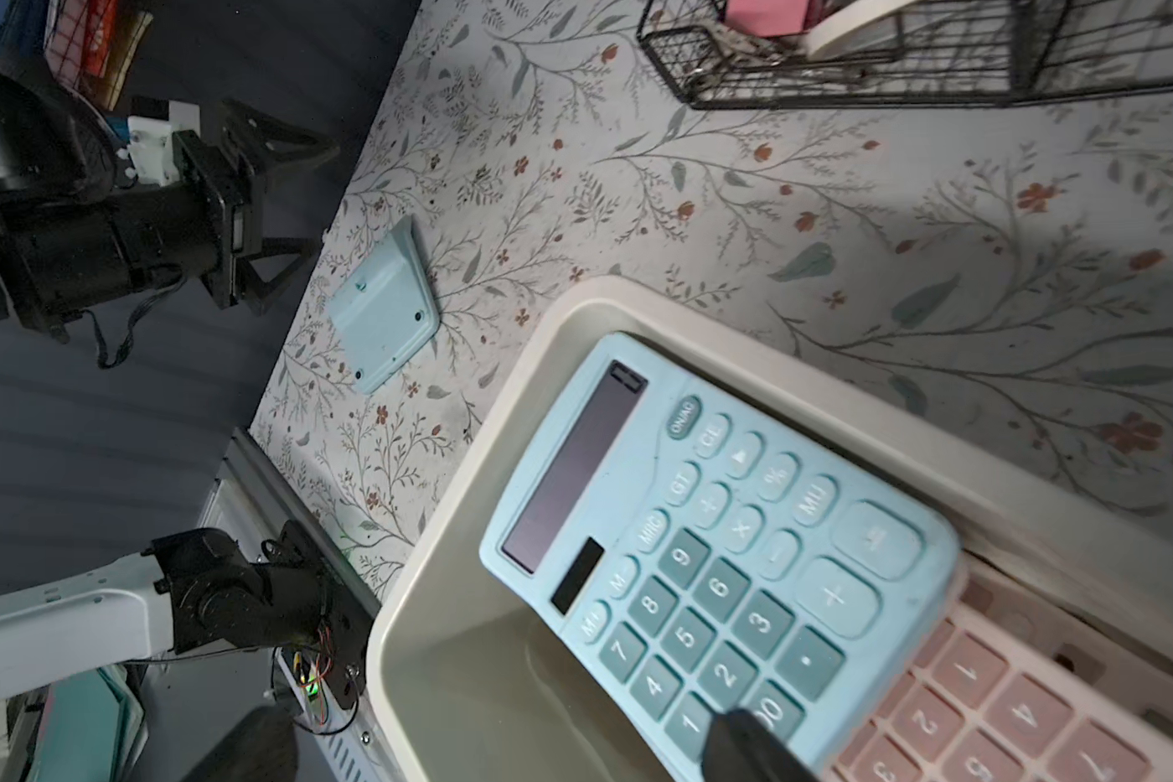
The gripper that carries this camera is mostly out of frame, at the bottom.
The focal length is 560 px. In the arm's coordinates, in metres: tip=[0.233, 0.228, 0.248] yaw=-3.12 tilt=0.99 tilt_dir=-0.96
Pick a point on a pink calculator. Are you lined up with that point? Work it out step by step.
Pink calculator: pixel (1011, 760)
Going straight down, the gripper lands at: (757, 671)
Gap right in the image ≈ 0.063 m
Gap up in the image ≈ -0.019 m
Image right, in the arm's axes = (cos(yaw), sin(yaw)) = (cos(-3.12), sin(-3.12)) = (-1.000, -0.022)
Image up, in the arm's axes = (-sin(yaw), cos(yaw)) = (0.022, -1.000)
Move = gap right × image right + gap up × image up = 0.063 × (-1.000, -0.022) + (-0.019) × (0.022, -1.000) = (-0.063, 0.018) m
Target = tip + move = (0.233, 0.228) + (-0.063, 0.018) = (0.170, 0.246) m
Distance to move = √((-0.063)² + 0.018²) = 0.066 m
Lined up (within 0.02 m)? 0.066 ≥ 0.02, so no
